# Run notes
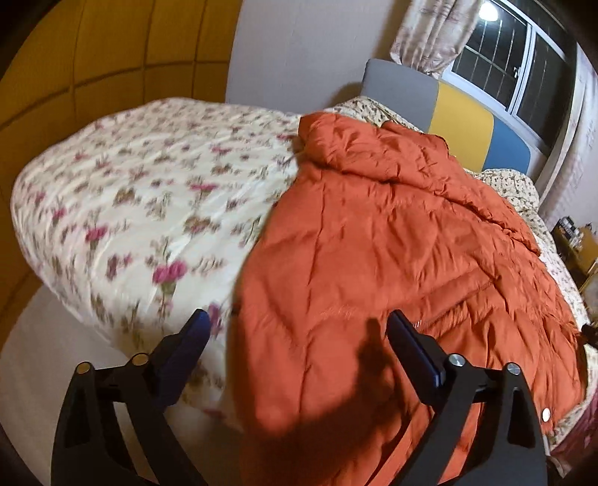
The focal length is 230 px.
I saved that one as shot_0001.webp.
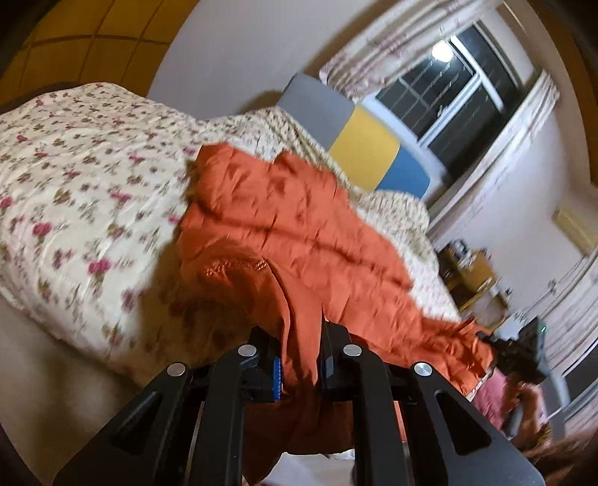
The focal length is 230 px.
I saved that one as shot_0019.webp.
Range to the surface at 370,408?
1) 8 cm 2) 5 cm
2) 5 cm
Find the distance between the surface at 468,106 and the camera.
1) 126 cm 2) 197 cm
1) 126 cm
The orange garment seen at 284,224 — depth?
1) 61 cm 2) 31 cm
2) 31 cm
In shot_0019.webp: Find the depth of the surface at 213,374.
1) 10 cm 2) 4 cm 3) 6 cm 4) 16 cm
3) 6 cm
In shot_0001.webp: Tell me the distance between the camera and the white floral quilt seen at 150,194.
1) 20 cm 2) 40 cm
1) 20 cm
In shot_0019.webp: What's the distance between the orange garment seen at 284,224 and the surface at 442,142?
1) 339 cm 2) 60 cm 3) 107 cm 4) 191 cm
4) 191 cm
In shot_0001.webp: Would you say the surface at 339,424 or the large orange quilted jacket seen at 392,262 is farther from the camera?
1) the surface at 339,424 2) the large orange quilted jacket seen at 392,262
2) the large orange quilted jacket seen at 392,262
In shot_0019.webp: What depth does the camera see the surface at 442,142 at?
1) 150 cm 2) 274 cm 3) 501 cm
1) 150 cm
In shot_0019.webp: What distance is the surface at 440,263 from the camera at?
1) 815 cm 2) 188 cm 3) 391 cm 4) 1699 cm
2) 188 cm
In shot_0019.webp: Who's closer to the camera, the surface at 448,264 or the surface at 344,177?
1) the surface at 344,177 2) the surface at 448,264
1) the surface at 344,177
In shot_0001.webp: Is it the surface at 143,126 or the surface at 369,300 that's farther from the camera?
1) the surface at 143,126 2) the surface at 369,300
1) the surface at 143,126
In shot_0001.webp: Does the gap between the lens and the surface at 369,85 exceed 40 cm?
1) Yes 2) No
1) Yes
